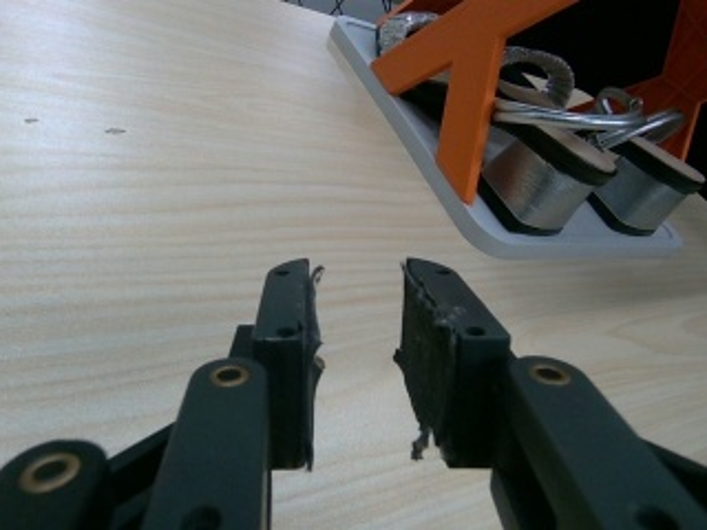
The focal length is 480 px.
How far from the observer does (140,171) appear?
0.201 metres

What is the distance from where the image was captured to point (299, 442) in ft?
0.261

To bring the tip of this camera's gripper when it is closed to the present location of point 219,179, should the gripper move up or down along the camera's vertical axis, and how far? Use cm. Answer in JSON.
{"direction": "up", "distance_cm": 4.7}

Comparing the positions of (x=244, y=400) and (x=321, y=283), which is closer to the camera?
(x=244, y=400)

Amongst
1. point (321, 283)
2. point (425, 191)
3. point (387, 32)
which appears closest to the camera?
point (321, 283)

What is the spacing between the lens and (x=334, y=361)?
18.4cm

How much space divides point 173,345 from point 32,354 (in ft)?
0.136

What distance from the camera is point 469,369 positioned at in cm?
7.6

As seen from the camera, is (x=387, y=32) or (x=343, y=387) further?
(x=387, y=32)

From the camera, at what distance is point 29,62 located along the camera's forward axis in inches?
8.39

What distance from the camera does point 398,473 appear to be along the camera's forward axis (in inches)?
6.54

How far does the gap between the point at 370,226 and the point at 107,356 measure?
14.4 cm

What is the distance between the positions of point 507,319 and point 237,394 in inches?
8.26

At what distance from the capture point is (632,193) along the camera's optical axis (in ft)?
1.148

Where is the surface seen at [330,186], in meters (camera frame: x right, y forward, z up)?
(-0.013, 0.256, 0.042)

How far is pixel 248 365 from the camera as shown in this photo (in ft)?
0.234

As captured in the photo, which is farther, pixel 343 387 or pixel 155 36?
pixel 155 36

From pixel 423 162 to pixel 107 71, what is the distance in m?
0.189

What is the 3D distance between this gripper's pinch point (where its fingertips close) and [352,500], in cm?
7.8

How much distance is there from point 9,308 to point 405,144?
9.88 inches

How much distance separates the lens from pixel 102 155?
19.7cm

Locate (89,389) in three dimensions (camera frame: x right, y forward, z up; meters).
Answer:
(-0.078, 0.136, -0.037)

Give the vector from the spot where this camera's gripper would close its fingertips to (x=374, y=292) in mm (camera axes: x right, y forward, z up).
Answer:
(8, 105, -5)

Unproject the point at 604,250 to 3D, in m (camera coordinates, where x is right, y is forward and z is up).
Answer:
(0.172, 0.341, 0.010)

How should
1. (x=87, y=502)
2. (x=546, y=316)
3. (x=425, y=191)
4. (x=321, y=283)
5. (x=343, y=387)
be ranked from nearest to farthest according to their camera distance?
(x=87, y=502), (x=343, y=387), (x=321, y=283), (x=546, y=316), (x=425, y=191)

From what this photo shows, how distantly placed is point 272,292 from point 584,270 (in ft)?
0.943

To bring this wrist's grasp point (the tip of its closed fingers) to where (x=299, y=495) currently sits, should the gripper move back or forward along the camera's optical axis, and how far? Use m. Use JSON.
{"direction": "forward", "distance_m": 0.032}
